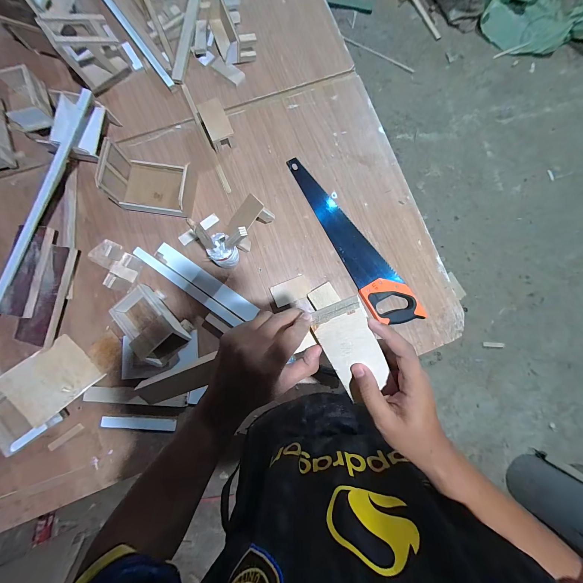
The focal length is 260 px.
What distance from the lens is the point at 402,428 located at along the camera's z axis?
25.4 centimetres

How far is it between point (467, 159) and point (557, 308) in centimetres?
98.7

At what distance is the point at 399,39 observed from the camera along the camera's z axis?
159.0 cm

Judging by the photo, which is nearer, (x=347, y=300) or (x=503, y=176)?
(x=347, y=300)

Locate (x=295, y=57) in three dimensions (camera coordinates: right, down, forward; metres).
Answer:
(0.011, -0.655, 0.726)

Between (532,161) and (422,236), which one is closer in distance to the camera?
(422,236)

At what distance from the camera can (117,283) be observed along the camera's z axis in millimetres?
622

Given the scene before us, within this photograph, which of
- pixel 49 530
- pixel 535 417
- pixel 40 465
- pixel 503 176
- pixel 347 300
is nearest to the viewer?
pixel 347 300

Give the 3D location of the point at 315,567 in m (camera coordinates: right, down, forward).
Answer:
(0.017, 0.197, 0.185)

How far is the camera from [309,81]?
722 mm

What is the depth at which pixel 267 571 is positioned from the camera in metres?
0.183

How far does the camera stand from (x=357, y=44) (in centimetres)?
157.6

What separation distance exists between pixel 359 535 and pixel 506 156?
2092 mm

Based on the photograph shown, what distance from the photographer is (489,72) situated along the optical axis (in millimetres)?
1541

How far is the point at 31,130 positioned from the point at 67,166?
0.098 metres

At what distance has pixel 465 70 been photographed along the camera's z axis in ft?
5.061

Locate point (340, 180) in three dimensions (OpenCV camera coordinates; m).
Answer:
(0.131, -0.298, 0.695)

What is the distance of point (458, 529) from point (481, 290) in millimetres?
1577

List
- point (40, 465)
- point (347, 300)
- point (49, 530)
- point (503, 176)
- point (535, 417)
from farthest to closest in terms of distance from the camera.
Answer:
point (503, 176)
point (535, 417)
point (49, 530)
point (40, 465)
point (347, 300)

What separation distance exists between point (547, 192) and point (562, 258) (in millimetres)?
412

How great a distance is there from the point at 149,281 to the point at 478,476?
69.0 centimetres

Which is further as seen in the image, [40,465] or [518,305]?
[518,305]

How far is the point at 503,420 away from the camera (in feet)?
4.562
